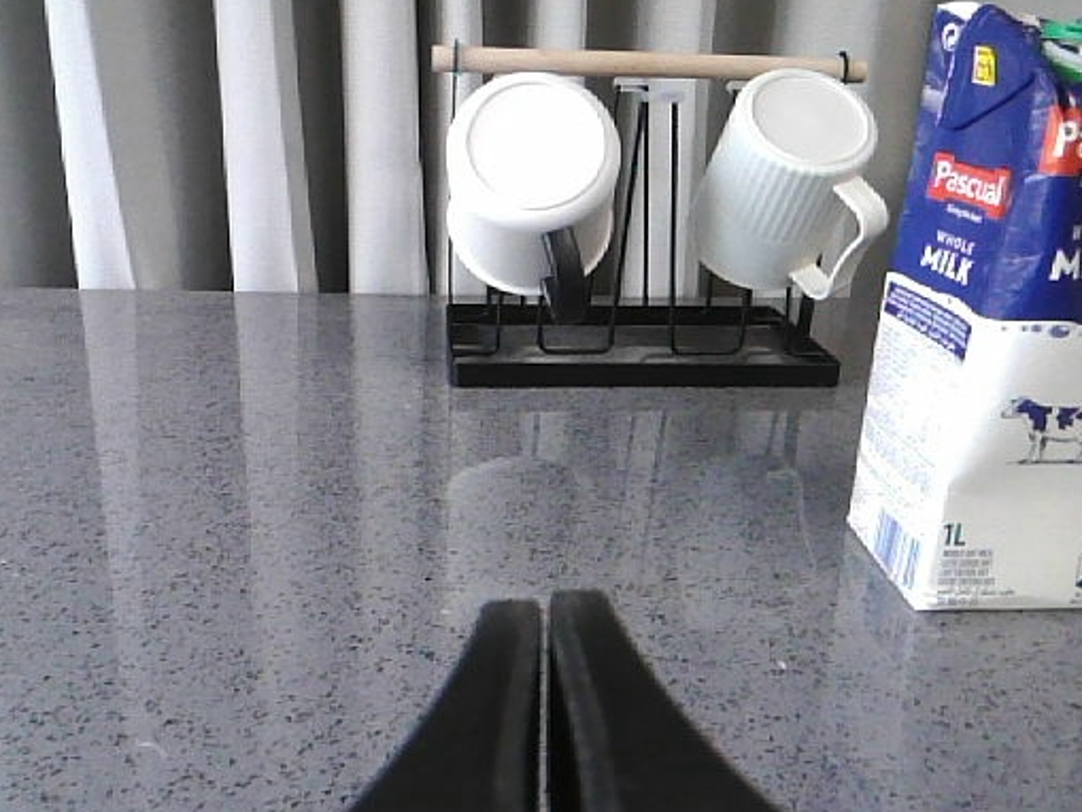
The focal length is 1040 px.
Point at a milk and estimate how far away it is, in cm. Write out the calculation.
Location: (1021, 324)
Edge pixels: (981, 609), (1080, 18)
Size in the image = √((1080 - 981)² + (609 - 18)²) = 599 px
Physical size ≈ 19.4 cm
Distance from the camera = focal length × physical size / size in the image = 1040 × 19.4 / 599 = 33.7 cm
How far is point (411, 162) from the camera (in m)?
0.73
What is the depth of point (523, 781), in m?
0.08
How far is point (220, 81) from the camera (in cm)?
73.8
